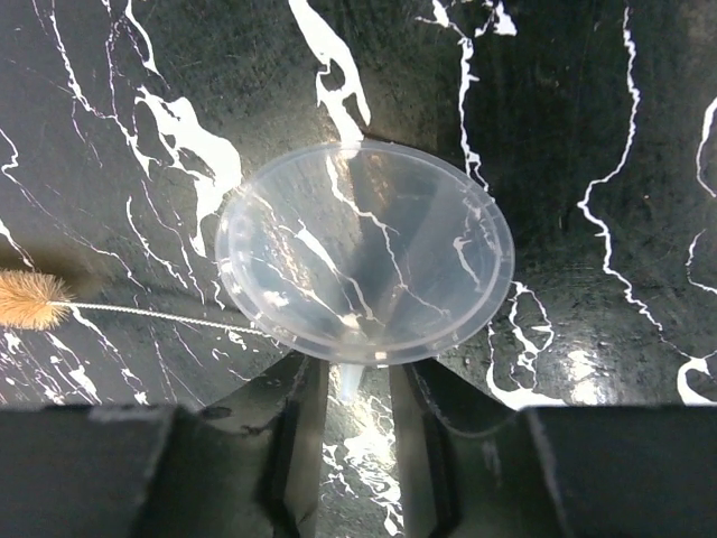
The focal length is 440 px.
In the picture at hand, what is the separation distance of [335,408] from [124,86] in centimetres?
14.1

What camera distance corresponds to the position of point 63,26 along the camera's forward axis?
0.423ft

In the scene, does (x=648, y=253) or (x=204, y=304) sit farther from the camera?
(x=204, y=304)

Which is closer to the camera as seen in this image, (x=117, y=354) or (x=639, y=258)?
(x=639, y=258)

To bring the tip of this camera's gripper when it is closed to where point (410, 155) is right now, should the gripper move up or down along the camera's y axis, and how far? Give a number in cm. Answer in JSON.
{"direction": "up", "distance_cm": 5.1}

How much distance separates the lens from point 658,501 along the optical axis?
30 millimetres

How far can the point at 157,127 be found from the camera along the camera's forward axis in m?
0.138

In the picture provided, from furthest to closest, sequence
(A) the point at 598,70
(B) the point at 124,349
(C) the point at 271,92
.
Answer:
(B) the point at 124,349, (C) the point at 271,92, (A) the point at 598,70

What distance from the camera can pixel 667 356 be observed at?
12.5 centimetres

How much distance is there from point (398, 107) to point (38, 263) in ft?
0.614

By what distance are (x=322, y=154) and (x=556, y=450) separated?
0.105 m

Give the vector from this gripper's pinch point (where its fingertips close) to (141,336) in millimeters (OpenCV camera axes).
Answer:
(-103, 10, 57)

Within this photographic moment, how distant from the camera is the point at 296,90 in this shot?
0.117 m

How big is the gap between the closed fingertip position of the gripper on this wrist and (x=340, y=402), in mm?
51

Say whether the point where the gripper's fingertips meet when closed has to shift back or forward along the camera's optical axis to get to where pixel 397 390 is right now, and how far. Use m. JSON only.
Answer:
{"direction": "back", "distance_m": 0.033}

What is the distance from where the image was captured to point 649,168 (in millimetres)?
100

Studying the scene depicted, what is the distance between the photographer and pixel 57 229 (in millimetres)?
183

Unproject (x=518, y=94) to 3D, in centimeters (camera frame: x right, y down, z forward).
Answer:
(3.6, -4.1, 10.0)

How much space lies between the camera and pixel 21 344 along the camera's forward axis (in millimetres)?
252

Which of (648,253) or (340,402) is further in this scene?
(340,402)

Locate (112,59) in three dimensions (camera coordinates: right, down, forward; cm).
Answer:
(-7.5, -6.4, 13.0)

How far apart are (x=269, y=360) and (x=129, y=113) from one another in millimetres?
105

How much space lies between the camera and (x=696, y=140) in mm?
94

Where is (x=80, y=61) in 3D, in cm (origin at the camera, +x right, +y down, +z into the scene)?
(-8.7, -6.5, 13.4)

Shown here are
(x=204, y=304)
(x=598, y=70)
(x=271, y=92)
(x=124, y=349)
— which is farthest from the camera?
(x=124, y=349)

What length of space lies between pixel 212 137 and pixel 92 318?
133mm

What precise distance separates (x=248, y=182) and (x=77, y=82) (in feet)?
0.210
